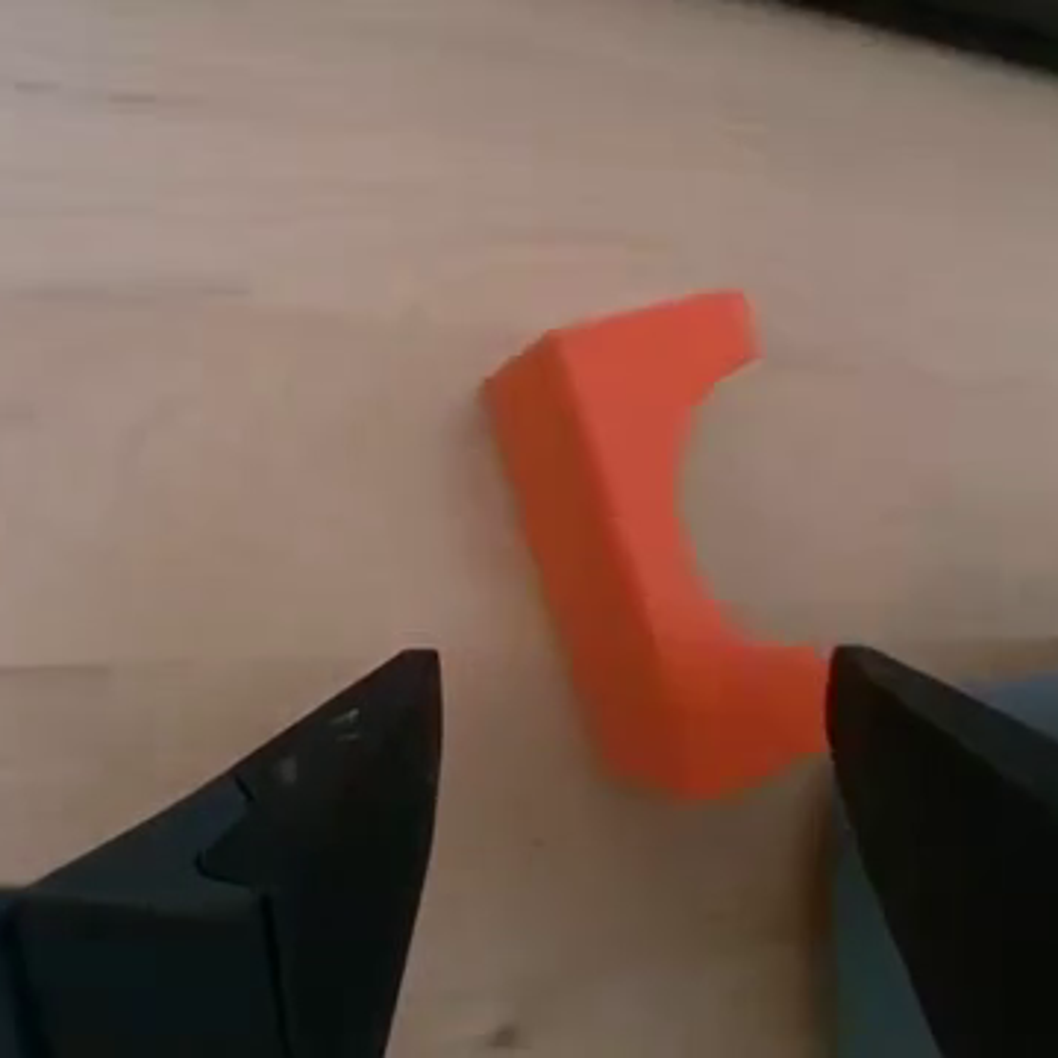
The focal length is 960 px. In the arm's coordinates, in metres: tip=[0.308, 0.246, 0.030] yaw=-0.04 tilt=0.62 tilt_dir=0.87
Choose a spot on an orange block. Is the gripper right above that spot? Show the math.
Orange block: pixel (648, 559)
Where the gripper would land: (527, 696)
Offset right in the picture: about 0.007 m
Offset up in the picture: about 0.017 m
Picture right, in the arm's axes = (cos(yaw), sin(yaw)) = (cos(-0.04), sin(-0.04)) = (0.999, -0.040)
Picture up, in the arm's axes = (-sin(yaw), cos(yaw)) = (0.040, 0.999)
Move = offset right * picture right + offset up * picture up = 0.007 * (0.999, -0.040) + 0.017 * (0.040, 0.999) = (0.008, 0.017) m
Goal = tip + move = (0.308, 0.246) + (0.008, 0.017) = (0.316, 0.263) m
Distance to move = sqrt(0.008^2 + 0.017^2) = 0.019 m
Lined up (within 0.02 m)? 0.019 < 0.02, so yes
